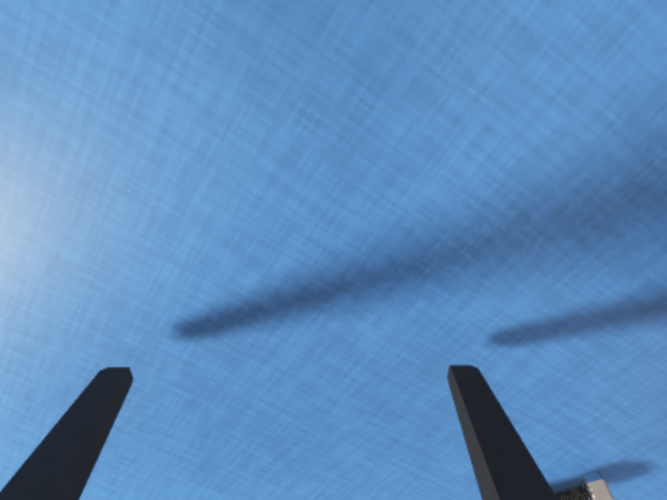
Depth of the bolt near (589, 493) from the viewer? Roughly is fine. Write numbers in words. one hundred thirty millimetres
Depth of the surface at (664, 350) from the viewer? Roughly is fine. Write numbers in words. one hundred eleven millimetres
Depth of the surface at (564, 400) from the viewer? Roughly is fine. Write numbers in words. one hundred twenty millimetres
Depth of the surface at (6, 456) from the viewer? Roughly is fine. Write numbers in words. one hundred thirty-five millimetres
